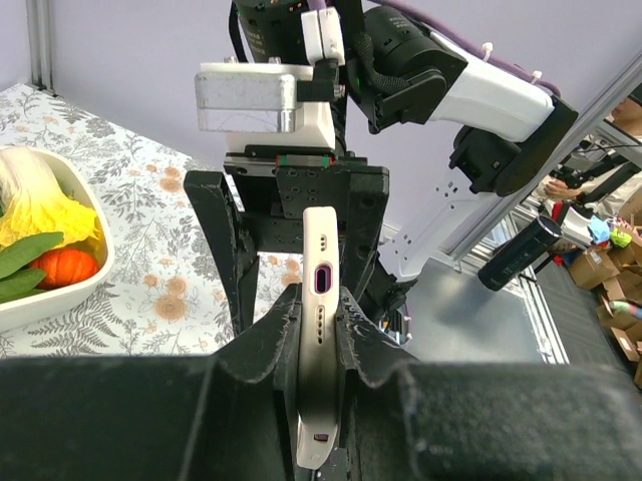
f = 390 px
pixel (238, 341) range from camera: 9.0 cm.
pixel (199, 215) depth value: 22.0 cm.
camera range to pixel (121, 130): 81.0 cm.
pixel (17, 330) behind pixel (326, 317) (depth): 36.6 cm.
pixel (305, 144) camera depth: 21.0 cm.
